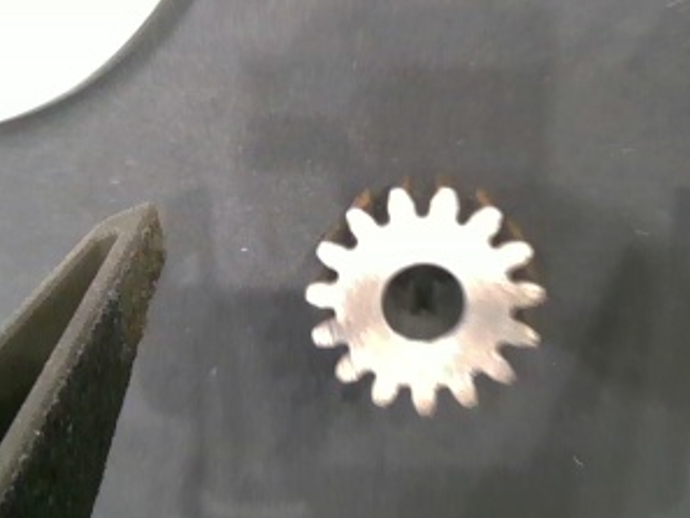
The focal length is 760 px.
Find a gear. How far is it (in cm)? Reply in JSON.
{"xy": [426, 298], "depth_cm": 14.6}
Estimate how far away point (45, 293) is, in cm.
9.9
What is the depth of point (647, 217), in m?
0.152
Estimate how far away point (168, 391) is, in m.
0.168
